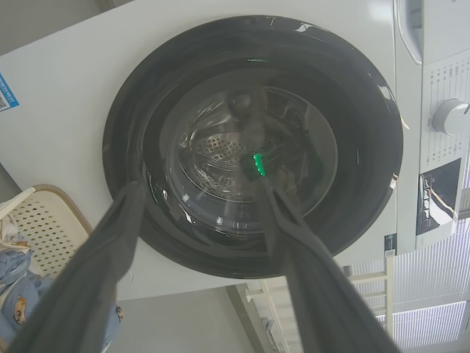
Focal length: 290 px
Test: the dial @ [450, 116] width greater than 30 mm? yes
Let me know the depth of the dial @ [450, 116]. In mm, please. approximately 434 mm
